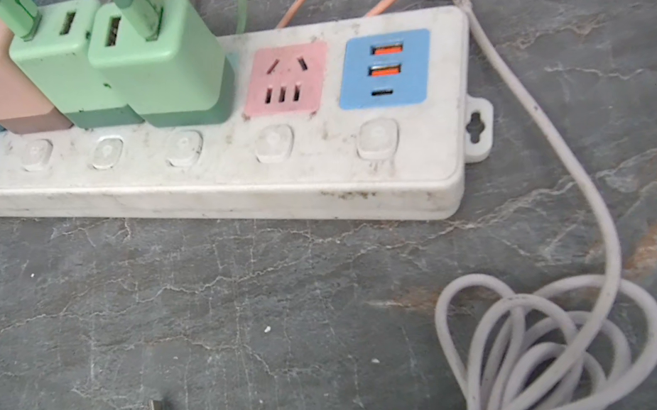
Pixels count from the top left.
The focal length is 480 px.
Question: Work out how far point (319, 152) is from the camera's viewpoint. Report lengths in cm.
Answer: 19.4 cm.

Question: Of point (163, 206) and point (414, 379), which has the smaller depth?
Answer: Point (414, 379).

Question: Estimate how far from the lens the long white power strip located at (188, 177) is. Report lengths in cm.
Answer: 20.3 cm.

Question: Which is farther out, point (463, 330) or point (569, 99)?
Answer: Point (569, 99).

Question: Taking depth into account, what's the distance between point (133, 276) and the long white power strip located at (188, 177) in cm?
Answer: 5.9 cm.

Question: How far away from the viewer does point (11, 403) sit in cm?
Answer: 20.5 cm.

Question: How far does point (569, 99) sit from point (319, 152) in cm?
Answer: 10.6 cm.

